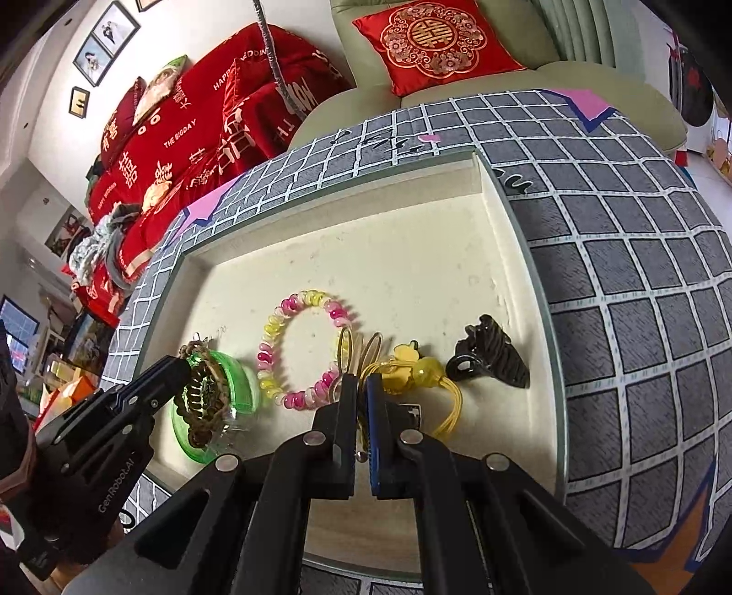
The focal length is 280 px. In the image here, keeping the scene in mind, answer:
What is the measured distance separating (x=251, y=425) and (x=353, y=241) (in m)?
0.138

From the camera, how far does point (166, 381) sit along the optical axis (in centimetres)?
13.4

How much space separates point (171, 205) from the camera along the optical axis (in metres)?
0.947

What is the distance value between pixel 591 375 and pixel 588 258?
0.068m

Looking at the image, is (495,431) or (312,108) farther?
(312,108)

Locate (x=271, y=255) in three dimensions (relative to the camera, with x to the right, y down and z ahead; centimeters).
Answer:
(-7.4, -4.8, 22.7)

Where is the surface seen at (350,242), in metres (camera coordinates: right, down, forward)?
(-0.005, -0.049, 0.193)

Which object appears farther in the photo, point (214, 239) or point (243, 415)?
point (214, 239)

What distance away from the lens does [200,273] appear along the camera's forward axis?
26.6cm

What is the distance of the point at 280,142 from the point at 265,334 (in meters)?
0.719

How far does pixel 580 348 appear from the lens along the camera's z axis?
10.1 centimetres

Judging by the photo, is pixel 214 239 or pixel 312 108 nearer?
pixel 214 239

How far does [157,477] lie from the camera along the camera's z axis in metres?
0.133

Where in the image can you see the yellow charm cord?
(411, 371)

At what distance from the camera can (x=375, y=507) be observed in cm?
10.5

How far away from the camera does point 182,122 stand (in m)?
1.081

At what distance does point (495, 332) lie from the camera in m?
0.102

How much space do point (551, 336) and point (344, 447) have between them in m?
0.080
